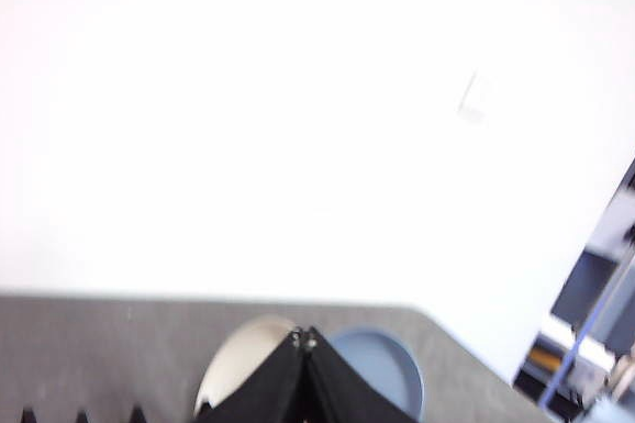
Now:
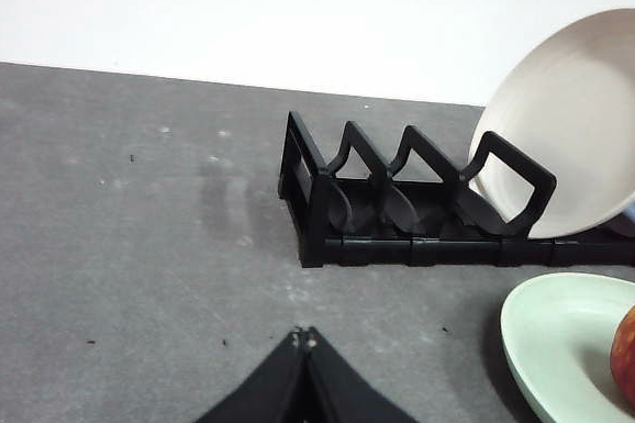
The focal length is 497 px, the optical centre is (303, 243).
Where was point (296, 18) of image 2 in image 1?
[60, 244]
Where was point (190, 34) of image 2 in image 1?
out of view
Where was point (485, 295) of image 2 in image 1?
out of view
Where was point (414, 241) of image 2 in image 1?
out of view
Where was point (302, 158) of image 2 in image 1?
out of view
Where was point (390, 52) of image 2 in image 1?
[153, 267]
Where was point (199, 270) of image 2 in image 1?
out of view
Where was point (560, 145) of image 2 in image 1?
hidden
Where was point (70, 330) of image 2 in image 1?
out of view
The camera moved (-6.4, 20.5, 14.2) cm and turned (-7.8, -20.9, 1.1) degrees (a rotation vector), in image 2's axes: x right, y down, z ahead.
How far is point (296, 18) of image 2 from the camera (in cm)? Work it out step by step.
In image 1: (60, 244)
Lens distortion: small
Without the rotation = (60, 244) rotated by (7.8, 20.9, -1.1) degrees = (257, 181)
Parallax in y = 181 - 18 = 163 px
Pixels from centre = 181 - 243 = -62 px
Depth = (focal length × move down - pixels from centre × move ahead) / parallax = (497 × 20.5 - (-62) × 14.2) / 163 = (10188.5 - (-880.4)) / 163 = 11068.9 / 163 = 67.9 cm
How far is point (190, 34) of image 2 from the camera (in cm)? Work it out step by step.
In image 1: out of view, so can't triangulate
Estimated depth ≈ 67.0 cm
